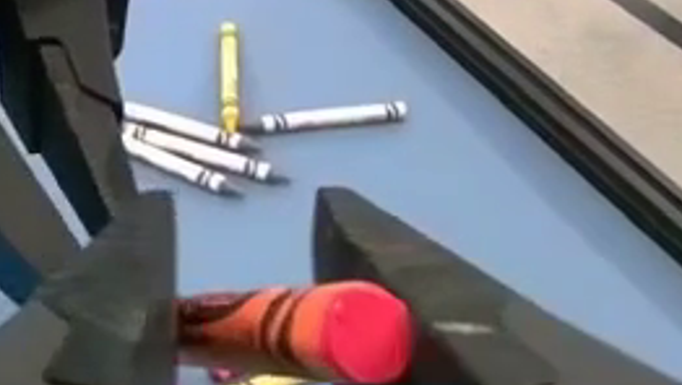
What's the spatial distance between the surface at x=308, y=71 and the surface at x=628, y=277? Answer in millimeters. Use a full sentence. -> The 3D distance between the surface at x=308, y=71 and the surface at x=628, y=277 comes to 190 millimeters.
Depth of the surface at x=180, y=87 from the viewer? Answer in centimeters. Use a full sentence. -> The surface at x=180, y=87 lies at roughly 46.3 centimeters from the camera.
